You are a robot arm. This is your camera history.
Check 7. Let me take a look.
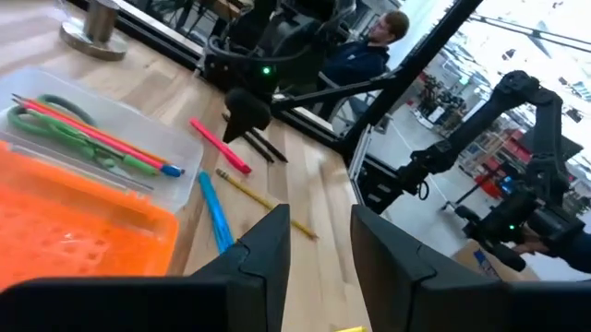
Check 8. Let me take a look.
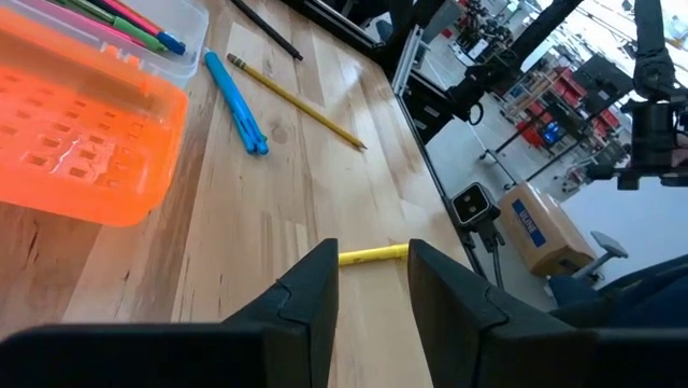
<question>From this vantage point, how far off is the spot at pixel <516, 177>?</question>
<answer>137 in</answer>
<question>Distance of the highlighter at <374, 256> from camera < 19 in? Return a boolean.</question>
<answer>True</answer>
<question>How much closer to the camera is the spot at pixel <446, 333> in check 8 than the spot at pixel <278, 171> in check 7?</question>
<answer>19 in</answer>
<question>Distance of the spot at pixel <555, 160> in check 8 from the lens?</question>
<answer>136 in</answer>
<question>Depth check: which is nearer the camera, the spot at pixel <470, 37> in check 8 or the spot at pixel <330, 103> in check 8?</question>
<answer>The spot at pixel <330, 103> in check 8</answer>
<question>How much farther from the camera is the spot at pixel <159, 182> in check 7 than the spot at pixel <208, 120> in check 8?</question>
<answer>3 in</answer>
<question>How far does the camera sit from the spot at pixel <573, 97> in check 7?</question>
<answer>146 in</answer>
